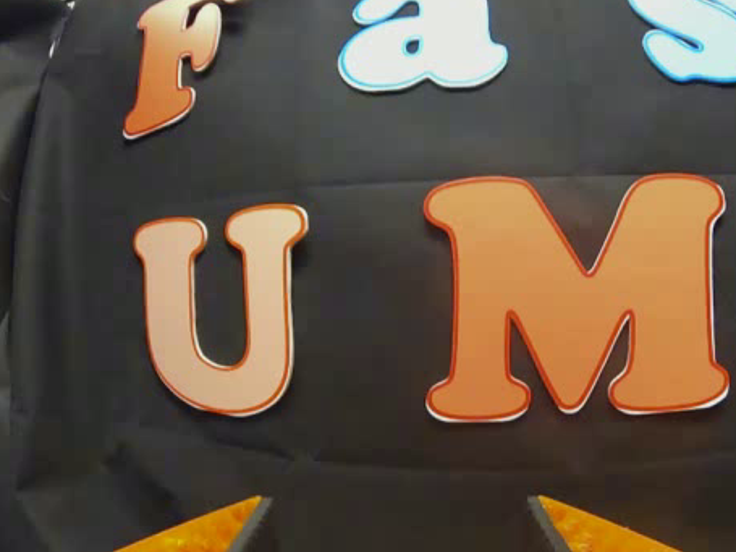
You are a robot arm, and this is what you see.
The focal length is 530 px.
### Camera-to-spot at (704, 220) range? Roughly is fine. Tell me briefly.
Around 51 cm.

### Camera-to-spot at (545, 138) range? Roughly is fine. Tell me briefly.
Around 60 cm.

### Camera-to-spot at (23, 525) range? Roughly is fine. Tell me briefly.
Around 61 cm.

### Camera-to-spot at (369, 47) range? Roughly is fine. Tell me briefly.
Around 68 cm.

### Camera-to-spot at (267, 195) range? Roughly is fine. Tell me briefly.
Around 69 cm.

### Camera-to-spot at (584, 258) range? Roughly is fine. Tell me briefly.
Around 56 cm.

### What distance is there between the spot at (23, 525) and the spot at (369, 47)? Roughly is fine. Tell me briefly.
100 cm

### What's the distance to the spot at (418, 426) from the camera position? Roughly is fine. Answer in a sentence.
Its depth is about 61 cm.

